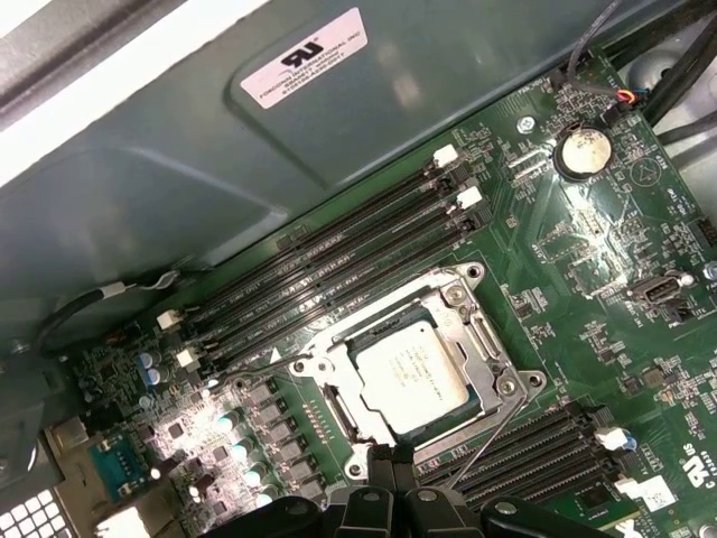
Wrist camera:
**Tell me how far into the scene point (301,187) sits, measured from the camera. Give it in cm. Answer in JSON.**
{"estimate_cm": 18.4}

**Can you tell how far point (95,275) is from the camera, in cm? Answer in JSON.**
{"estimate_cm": 16.4}

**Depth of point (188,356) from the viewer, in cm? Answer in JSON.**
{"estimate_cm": 20.4}

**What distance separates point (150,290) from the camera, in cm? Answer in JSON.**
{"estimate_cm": 20.7}

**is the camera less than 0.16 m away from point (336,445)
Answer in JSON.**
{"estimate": false}

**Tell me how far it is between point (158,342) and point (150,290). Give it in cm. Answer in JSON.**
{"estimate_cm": 3.4}

